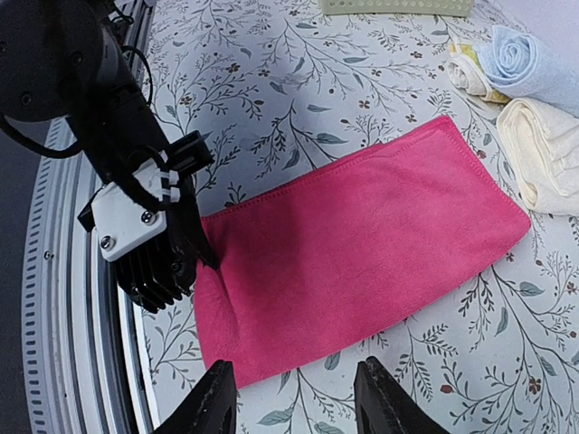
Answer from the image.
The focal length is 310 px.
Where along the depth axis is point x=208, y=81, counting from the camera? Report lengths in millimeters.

362 millimeters

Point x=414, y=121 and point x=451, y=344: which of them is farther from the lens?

point x=414, y=121

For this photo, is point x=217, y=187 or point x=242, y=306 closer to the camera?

point x=242, y=306

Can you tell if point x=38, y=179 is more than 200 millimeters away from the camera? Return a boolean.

true

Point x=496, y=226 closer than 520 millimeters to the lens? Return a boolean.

true

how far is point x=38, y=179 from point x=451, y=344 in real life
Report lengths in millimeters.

517 millimeters

